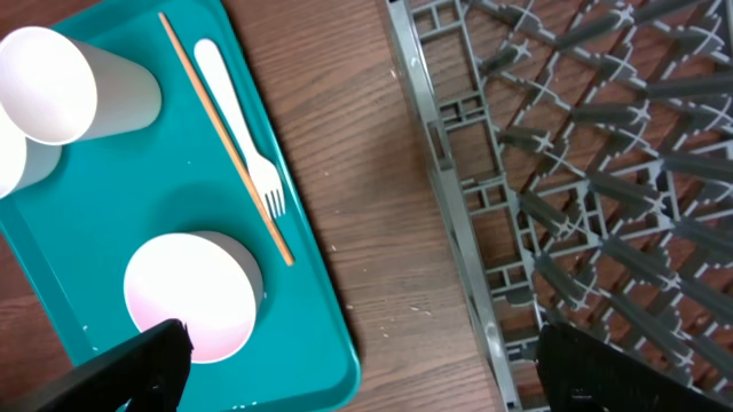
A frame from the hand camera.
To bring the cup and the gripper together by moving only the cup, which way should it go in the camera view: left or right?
Right
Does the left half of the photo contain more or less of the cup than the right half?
More
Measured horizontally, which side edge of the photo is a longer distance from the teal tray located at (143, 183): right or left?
Right
